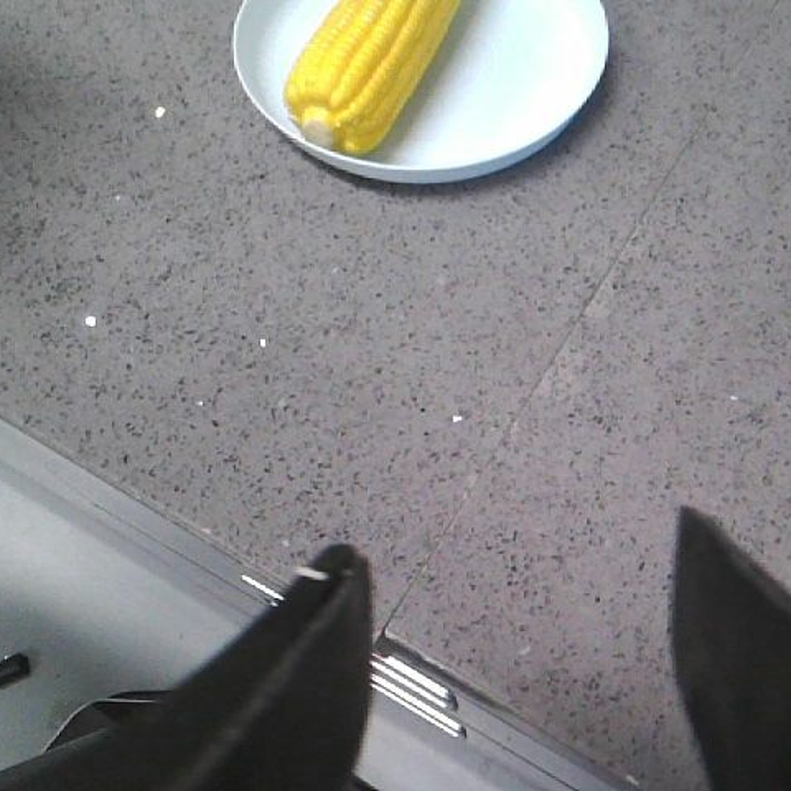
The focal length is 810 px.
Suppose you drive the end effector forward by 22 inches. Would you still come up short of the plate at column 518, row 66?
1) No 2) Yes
1)

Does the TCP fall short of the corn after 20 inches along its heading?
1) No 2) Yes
1)

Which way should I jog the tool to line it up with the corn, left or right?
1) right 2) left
2)

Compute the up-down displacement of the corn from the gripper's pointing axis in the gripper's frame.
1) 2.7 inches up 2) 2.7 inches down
1)

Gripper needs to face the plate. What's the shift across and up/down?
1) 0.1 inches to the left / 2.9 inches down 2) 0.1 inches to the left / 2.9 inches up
2)

